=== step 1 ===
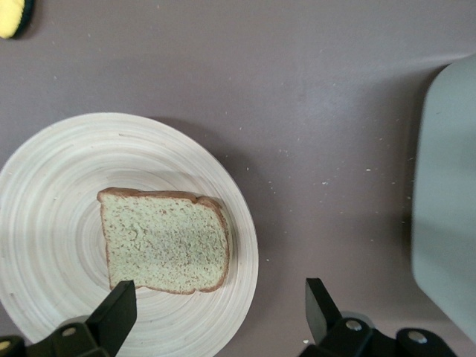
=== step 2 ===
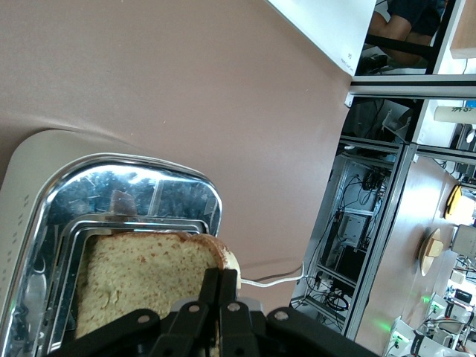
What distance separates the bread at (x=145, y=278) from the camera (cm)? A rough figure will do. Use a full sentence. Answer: The range from the camera to the bread at (x=145, y=278) is 18 cm.
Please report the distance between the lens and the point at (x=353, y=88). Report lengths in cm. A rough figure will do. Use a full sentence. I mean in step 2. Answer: Looking through the camera, the point at (x=353, y=88) is about 70 cm away.
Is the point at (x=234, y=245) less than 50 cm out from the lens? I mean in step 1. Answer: Yes.
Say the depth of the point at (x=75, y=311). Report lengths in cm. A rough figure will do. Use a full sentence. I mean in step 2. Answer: By my estimate, the point at (x=75, y=311) is 20 cm from the camera.
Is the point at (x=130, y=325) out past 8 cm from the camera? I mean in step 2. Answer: Yes.
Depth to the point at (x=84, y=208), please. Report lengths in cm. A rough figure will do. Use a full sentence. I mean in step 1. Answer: The image puts the point at (x=84, y=208) at a depth of 33 cm.
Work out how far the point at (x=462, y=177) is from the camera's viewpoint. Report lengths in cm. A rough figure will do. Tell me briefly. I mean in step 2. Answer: The depth at the point at (x=462, y=177) is 195 cm.
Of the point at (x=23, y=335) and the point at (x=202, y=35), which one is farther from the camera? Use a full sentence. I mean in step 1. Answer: For the point at (x=202, y=35) versus the point at (x=23, y=335), the deeper object is the point at (x=23, y=335).
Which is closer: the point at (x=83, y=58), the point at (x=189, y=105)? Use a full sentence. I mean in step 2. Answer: Looking at the point at (x=83, y=58) and the point at (x=189, y=105), the camera sits closer to the point at (x=83, y=58).
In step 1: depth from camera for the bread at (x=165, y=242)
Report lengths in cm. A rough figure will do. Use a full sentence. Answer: In camera coordinates, the bread at (x=165, y=242) has a depth of 30 cm.
